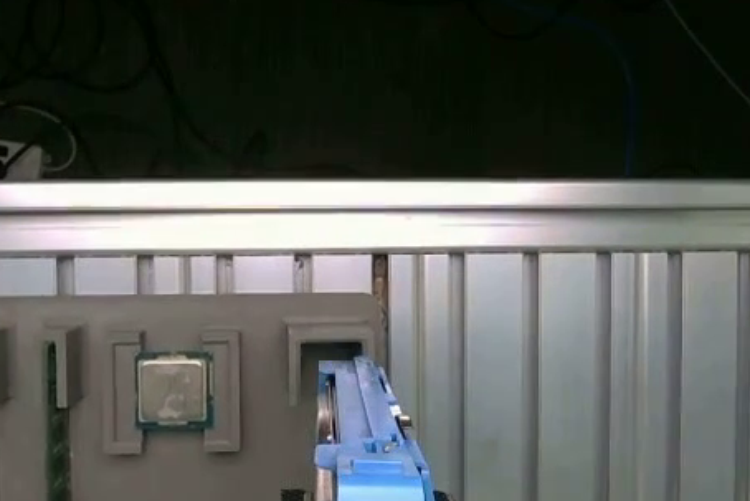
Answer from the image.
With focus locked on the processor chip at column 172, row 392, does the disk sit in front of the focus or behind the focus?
In front of the focus.

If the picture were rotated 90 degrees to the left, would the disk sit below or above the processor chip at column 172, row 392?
Above.

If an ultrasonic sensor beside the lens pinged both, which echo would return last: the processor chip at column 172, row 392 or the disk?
The processor chip.

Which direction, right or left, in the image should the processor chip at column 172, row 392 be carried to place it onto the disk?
Right.

